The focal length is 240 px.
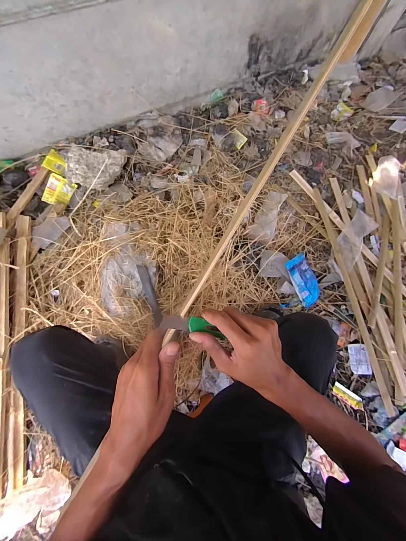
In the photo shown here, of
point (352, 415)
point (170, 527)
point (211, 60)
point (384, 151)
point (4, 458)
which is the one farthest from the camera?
point (384, 151)

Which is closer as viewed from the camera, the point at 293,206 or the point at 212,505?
the point at 212,505

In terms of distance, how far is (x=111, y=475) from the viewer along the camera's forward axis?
0.884 feet

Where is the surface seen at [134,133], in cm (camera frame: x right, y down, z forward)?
(-30.0, -59.6, 103.0)

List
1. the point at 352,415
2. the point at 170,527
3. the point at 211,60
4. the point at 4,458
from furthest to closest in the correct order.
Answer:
the point at 211,60 > the point at 352,415 > the point at 4,458 > the point at 170,527

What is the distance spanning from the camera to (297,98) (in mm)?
1217

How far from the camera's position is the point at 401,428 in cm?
80.4

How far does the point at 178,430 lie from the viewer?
1.667ft

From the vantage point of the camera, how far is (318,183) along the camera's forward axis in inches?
42.81

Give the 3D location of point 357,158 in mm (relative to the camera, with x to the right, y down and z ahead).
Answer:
(742, -540, 1136)

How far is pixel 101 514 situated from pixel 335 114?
1660mm

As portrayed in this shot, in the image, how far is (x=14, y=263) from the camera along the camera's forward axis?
2.739 ft

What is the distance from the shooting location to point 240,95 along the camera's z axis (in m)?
1.182

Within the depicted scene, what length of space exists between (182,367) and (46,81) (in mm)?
1094

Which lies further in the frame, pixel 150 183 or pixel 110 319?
pixel 150 183

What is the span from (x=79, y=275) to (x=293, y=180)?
3.247 feet

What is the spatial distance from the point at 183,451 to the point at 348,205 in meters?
1.114

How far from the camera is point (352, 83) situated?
4.179 ft

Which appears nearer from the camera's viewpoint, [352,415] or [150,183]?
[352,415]

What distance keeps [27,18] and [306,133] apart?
45.20 inches

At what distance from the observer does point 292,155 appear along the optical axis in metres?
1.157

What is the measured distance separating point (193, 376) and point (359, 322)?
2.129 feet

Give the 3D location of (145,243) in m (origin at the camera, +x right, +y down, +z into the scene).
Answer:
(-0.205, -0.098, 0.843)
